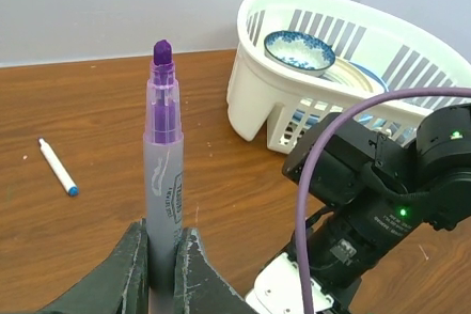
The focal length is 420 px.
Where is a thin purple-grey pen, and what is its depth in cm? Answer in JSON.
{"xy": [163, 153], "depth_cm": 10.9}
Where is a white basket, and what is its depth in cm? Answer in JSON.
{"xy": [251, 89], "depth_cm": 59.9}
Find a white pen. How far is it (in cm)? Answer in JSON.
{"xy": [57, 167], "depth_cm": 54.8}
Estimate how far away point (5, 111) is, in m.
0.606
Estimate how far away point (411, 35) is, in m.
0.757
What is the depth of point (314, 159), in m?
0.310
